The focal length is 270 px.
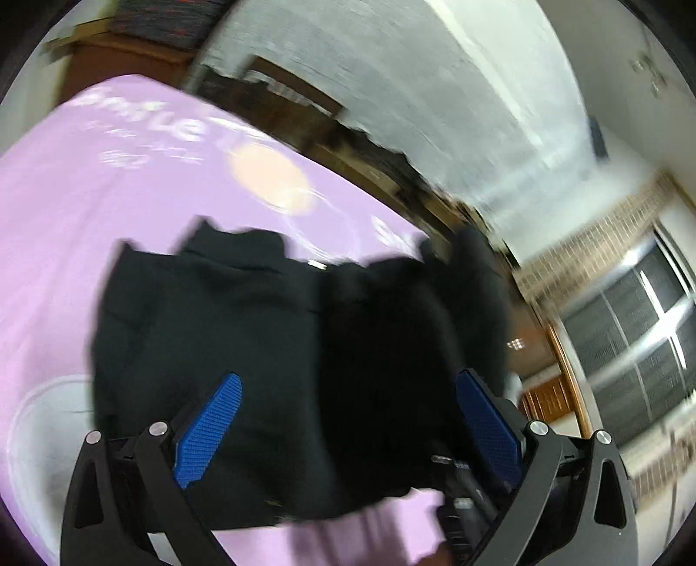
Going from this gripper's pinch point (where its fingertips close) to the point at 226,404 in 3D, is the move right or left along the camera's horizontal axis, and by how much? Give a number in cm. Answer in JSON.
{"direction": "left", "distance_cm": 5.0}

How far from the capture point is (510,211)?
1.325 metres

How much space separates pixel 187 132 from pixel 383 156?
3.217 feet

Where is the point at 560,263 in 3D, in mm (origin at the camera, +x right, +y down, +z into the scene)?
(1223, -184, 1182)

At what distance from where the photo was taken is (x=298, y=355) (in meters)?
0.194

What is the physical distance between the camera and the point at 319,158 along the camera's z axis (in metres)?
1.061

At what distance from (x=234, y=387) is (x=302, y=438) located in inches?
3.23

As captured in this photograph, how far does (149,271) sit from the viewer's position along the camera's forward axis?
0.509ft

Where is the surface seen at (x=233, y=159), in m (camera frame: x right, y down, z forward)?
(-0.167, -0.196, 0.323)

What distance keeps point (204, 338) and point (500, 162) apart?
4.784ft

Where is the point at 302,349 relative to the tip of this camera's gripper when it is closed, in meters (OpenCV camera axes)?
(-0.035, 0.007, 0.066)

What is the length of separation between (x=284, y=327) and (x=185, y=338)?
76mm

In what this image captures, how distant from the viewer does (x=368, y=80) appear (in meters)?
0.740

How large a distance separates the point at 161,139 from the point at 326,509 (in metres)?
0.434

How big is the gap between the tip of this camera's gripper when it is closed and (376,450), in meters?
0.082

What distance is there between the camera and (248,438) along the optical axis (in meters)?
0.149

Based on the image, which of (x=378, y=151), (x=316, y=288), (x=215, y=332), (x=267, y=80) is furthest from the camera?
(x=378, y=151)

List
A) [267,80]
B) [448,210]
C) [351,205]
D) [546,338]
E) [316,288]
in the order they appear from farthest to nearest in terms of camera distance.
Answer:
1. [448,210]
2. [546,338]
3. [267,80]
4. [351,205]
5. [316,288]

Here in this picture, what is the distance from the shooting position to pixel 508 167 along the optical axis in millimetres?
1107

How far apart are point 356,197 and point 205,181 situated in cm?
34.0

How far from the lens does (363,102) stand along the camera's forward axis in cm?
82.0

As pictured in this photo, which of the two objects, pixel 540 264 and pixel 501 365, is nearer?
pixel 501 365

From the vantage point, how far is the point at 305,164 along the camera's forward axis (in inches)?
18.11

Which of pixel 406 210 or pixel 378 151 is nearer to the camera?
pixel 378 151

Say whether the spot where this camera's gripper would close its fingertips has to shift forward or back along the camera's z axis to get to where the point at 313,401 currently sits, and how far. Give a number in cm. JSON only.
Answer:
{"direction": "forward", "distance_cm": 5.0}

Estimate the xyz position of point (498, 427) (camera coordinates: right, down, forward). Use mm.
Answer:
(51, 45, 72)

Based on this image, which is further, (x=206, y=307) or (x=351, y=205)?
(x=351, y=205)
